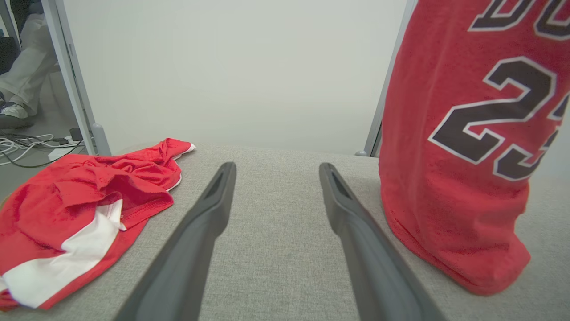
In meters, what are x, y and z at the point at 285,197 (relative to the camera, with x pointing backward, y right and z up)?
(-0.309, 0.003, -0.060)

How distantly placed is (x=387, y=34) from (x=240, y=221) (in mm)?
625

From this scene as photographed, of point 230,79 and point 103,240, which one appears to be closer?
point 103,240

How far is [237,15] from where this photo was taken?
1.940ft

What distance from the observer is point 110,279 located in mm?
192

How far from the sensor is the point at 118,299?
7.03 inches

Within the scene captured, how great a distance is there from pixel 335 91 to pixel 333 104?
0.04 m

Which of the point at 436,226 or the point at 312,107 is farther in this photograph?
the point at 312,107

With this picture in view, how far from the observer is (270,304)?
0.613ft

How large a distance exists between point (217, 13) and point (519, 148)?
684 millimetres

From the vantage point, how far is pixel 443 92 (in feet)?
0.56

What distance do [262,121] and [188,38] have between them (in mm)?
323

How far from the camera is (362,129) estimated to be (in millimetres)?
727

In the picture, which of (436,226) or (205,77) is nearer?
(436,226)

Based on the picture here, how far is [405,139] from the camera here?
0.738ft

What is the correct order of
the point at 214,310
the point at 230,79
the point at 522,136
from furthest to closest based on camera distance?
the point at 230,79, the point at 214,310, the point at 522,136

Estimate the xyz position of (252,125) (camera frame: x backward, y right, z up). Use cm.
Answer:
(-74.1, -10.6, 10.0)

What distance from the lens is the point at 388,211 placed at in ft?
0.89

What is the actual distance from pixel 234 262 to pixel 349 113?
1.971ft

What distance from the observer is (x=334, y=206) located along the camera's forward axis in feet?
0.27

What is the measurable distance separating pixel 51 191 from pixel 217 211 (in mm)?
279

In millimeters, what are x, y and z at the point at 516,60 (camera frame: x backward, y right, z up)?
(-136, 156, 63)

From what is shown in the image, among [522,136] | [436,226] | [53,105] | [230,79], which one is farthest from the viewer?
[53,105]
